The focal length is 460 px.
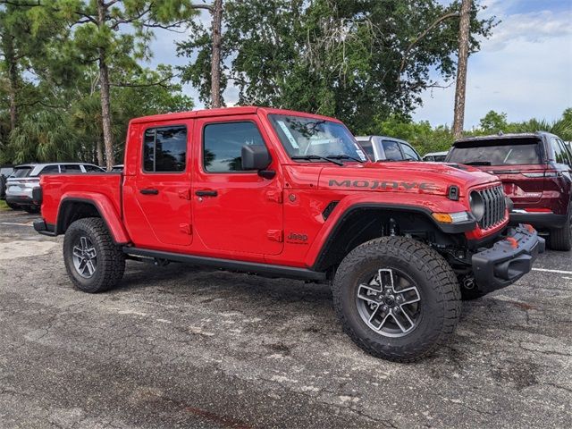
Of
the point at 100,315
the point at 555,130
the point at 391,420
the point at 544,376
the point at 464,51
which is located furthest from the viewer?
the point at 555,130

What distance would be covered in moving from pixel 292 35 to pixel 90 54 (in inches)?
400

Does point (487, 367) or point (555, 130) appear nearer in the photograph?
point (487, 367)

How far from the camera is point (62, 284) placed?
554 cm

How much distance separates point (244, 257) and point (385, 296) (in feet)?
4.32

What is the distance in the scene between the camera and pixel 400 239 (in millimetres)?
3336

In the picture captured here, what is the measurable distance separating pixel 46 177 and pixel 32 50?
16.5 metres

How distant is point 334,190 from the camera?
3.49 metres

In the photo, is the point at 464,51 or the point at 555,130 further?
the point at 555,130

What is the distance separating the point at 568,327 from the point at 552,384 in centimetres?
122

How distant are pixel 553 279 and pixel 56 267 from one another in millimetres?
6564

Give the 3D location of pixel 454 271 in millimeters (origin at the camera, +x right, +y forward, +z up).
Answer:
(1340, 3635, -451)

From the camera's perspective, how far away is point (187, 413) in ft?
8.61

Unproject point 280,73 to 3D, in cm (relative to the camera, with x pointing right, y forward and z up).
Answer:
(-29, 2305, 710)

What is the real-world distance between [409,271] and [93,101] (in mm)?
23625

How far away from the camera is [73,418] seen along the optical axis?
2.56 m

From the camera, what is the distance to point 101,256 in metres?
4.94

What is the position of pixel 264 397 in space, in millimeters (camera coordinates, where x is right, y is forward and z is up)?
(-133, 2783, -1113)

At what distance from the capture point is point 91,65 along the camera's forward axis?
17.0m

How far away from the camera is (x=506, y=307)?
14.6 ft

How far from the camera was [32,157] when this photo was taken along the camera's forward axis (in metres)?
22.5

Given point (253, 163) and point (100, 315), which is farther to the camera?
point (100, 315)

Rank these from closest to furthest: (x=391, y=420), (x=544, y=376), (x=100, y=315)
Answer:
1. (x=391, y=420)
2. (x=544, y=376)
3. (x=100, y=315)
